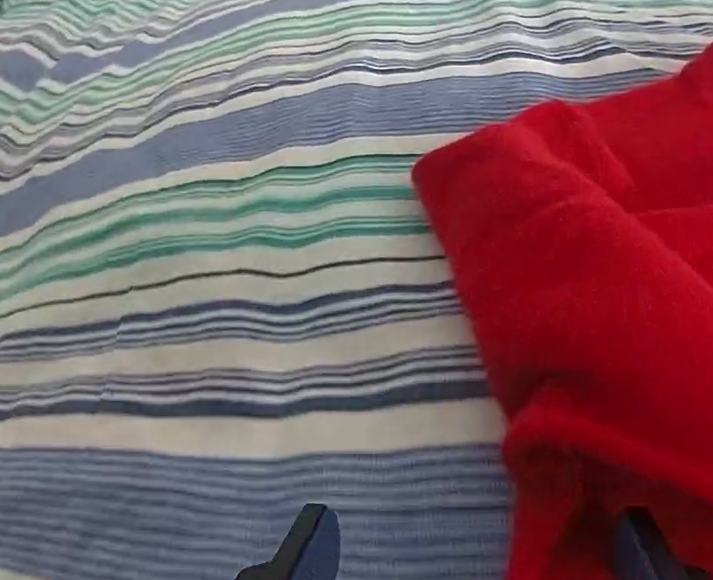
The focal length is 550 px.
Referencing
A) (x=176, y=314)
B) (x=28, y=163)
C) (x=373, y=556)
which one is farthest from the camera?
(x=28, y=163)

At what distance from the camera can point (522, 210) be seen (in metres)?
0.149

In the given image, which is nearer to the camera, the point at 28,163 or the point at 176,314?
the point at 176,314

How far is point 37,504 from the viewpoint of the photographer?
163 mm

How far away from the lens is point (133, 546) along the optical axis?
5.55 inches

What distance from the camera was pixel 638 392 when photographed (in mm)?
102

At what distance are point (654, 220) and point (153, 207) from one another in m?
0.216

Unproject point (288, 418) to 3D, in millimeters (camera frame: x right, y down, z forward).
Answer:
(-20, 36, 154)

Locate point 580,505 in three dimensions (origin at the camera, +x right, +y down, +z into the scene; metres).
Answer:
(0.048, 0.047, 0.106)

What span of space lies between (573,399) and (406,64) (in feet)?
0.736

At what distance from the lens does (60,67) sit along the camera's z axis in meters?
0.461

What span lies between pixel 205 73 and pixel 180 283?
0.206 meters

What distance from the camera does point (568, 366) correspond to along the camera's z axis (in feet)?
0.380

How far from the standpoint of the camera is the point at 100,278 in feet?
0.757

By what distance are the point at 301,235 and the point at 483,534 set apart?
0.128 meters

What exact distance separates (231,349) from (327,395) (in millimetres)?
42

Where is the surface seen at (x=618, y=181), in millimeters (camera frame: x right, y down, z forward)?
(89, -41, 172)

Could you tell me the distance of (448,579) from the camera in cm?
11.0

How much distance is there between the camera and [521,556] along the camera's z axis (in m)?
0.104

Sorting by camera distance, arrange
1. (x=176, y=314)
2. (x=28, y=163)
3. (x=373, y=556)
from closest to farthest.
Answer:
(x=373, y=556)
(x=176, y=314)
(x=28, y=163)

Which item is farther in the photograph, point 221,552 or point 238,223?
point 238,223

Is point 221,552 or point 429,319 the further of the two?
point 429,319

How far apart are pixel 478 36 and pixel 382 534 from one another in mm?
269
